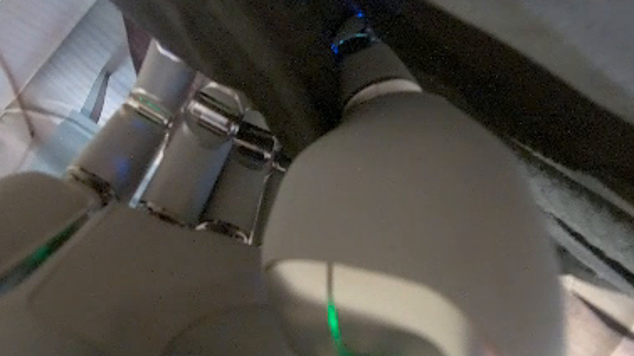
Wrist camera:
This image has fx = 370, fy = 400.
1. Where along the depth axis is point x=22, y=126, counting from the camera?
416 millimeters
2. What's the range from the camera to point x=21, y=91?
413 millimeters
3. Tell me the distance from the viewpoint to point x=52, y=88.
415 millimeters
4. How much more distant than point x=54, y=34 is point x=626, y=341?
62 millimeters
5. distance camera point x=101, y=101
411 millimeters
6. how far is it point x=101, y=101 to point x=626, y=341
632 millimeters
